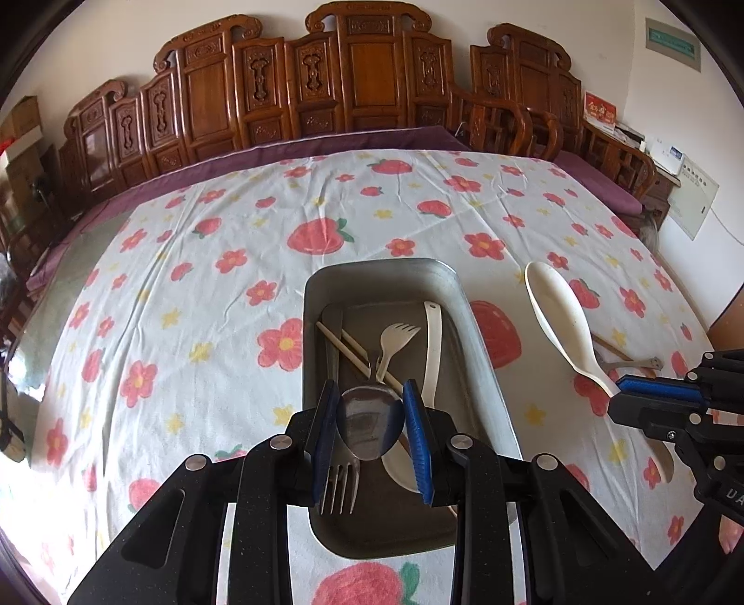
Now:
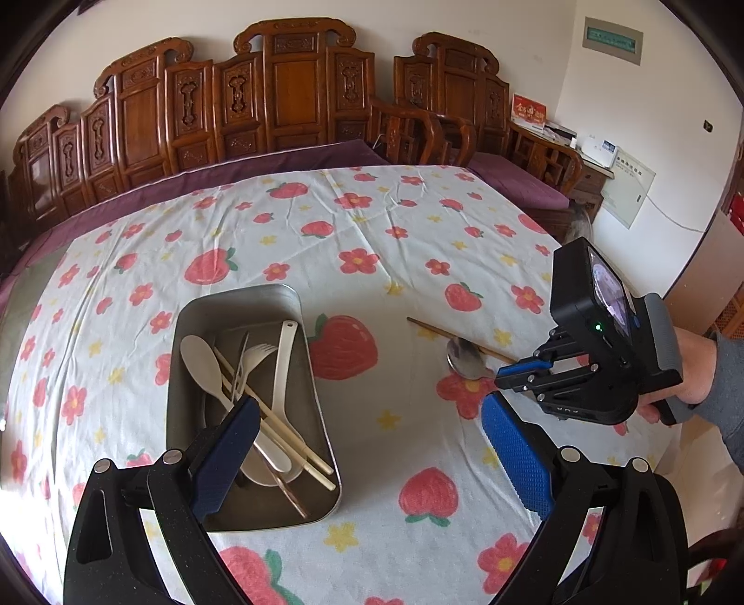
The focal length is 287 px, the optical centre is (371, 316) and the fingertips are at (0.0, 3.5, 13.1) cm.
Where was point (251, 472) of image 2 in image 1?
[394, 473]
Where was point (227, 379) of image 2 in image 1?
[362, 362]
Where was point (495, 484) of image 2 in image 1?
[617, 482]
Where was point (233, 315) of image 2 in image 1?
[364, 289]
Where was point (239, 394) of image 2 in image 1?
[380, 381]
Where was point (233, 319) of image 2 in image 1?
[363, 294]
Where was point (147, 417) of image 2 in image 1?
[247, 405]
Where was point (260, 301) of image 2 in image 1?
[402, 276]
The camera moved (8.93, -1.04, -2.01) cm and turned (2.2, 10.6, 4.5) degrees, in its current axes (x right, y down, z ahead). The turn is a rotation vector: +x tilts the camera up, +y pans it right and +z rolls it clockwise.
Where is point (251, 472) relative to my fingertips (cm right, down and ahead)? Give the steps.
In image 1: (394, 473)
Lens distortion: too large to triangulate
Estimated depth ≈ 17.0 cm
Right of the camera ≈ -8.6 cm
Down from the camera ≈ 11.1 cm
From the fingertips = (right, down, depth) − fingertips = (-8.6, 11.1, 17.0) − (0.0, 3.5, 13.1) = (-8.6, 7.6, 3.9) cm
Between the fingers? no
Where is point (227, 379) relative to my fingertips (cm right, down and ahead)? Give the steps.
In image 1: (362, 362)
Lens distortion: too large to triangulate
Estimated depth ≈ 24.1 cm
Right of the camera ≈ -13.6 cm
Down from the camera ≈ 5.9 cm
From the fingertips = (right, down, depth) − fingertips = (-13.6, 5.9, 24.1) − (0.0, 3.5, 13.1) = (-13.6, 2.4, 11.0) cm
Between the fingers? no
